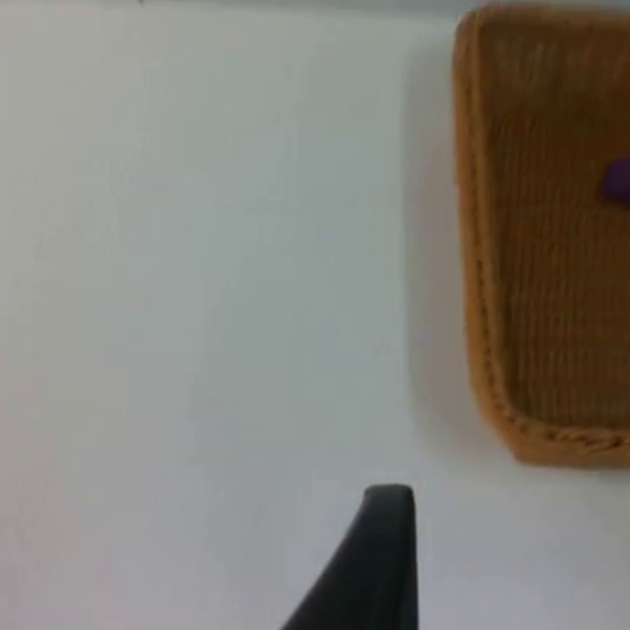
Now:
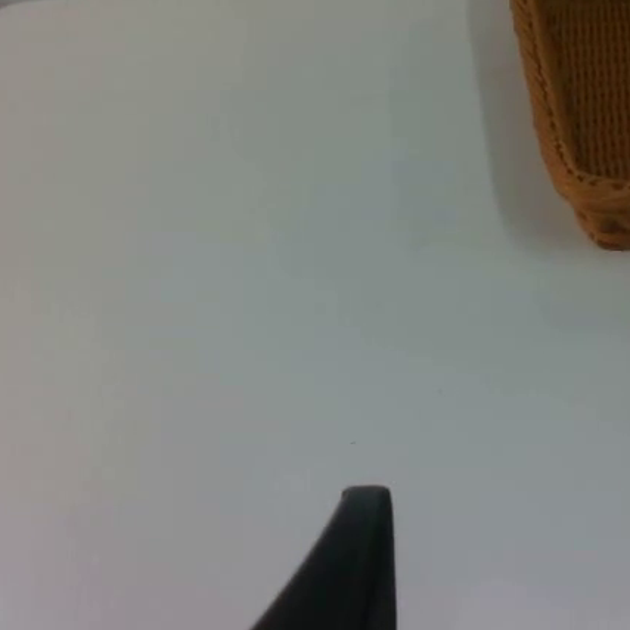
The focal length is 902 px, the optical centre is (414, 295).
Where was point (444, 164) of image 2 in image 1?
[355, 314]
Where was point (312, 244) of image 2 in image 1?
[186, 411]
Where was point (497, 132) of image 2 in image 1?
[420, 276]
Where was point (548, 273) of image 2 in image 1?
[457, 488]
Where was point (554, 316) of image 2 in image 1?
[457, 550]
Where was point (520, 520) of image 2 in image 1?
out of view
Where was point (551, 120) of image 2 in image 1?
[484, 321]
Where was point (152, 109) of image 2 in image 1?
[9, 182]
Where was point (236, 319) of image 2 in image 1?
[82, 515]
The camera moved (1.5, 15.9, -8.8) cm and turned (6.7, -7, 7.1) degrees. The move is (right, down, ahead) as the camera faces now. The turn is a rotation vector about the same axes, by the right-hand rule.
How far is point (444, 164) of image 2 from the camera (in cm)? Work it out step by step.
In image 1: (355, 314)
Lens distortion: small
With the camera's turn undone = (355, 314) rotated by (-6.7, 7, -7.1) degrees = (475, 420)
Shift in y = 420 - 164 = 256 px
Pixels from centre = 420 - 295 = 125 px
Depth = (focal length * move down - pixels from centre * move ahead) / shift = (902 * 15.9 - 125 * (-8.8)) / 256 = (14341.8 - (-1100)) / 256 = 15441.8 / 256 = 60.3 cm
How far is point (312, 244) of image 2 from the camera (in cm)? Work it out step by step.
In image 1: (186, 411)
Lens distortion: small
With the camera's turn undone = (186, 411) rotated by (-6.7, 7, -7.1) degrees = (319, 537)
Shift in y = 537 - 244 = 293 px
Pixels from centre = 537 - 295 = 242 px
Depth = (focal length * move down - pixels from centre * move ahead) / shift = (902 * 15.9 - 242 * (-8.8)) / 293 = (14341.8 - (-2129.6)) / 293 = 16471.4 / 293 = 56.2 cm
